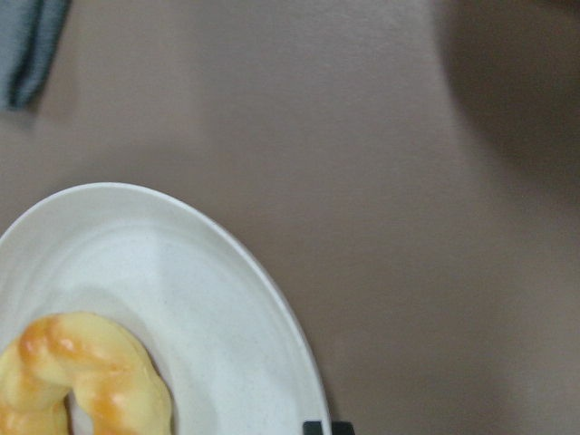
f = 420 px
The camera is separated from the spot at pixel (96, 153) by 20.3 centimeters.
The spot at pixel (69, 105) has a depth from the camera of 20.4 centimeters.
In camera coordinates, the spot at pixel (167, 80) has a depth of 19.5 centimeters.
